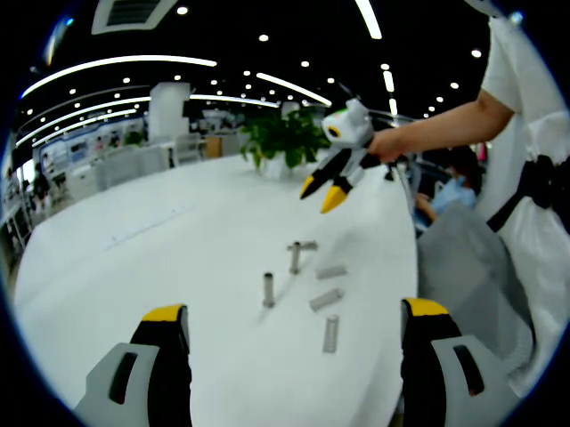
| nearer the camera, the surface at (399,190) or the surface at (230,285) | The surface at (230,285). |
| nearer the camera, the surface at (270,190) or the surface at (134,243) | The surface at (134,243). |
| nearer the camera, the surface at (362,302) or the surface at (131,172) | The surface at (362,302). |
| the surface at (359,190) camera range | 74.3 centimetres. |
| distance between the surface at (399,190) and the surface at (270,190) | 64.4 centimetres. |
